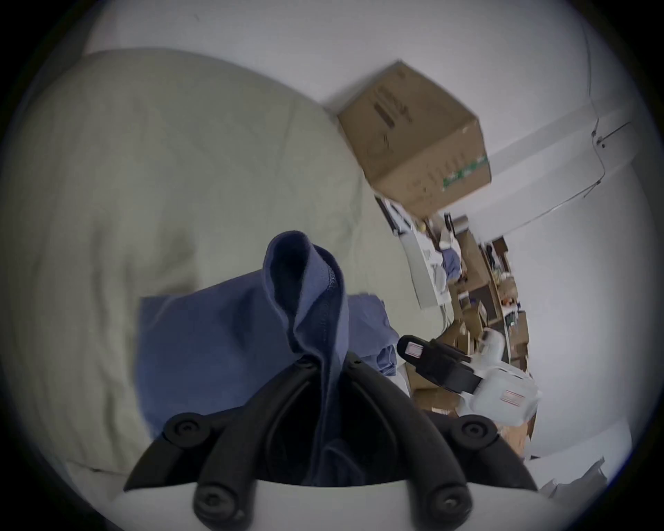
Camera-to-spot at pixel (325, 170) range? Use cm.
About 51cm.

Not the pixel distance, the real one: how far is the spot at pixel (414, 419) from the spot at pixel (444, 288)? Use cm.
About 69cm.

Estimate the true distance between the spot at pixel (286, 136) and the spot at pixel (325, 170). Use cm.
About 15cm.

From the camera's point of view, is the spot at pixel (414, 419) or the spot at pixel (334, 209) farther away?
The spot at pixel (334, 209).

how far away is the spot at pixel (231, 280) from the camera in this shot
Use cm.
About 23cm.

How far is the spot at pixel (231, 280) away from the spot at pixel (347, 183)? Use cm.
About 47cm.

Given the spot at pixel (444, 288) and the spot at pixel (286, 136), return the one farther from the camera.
The spot at pixel (444, 288).

